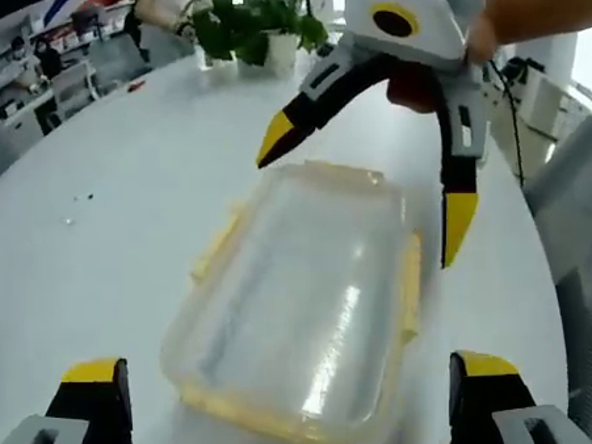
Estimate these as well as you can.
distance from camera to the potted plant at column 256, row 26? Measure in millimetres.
546 mm

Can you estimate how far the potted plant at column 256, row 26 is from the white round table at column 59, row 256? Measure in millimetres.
621 mm

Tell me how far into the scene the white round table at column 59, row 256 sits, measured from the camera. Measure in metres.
0.241 m

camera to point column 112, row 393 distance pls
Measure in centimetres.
6.3 cm

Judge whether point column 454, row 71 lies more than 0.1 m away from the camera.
yes

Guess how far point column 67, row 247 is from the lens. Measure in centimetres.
25.1 cm

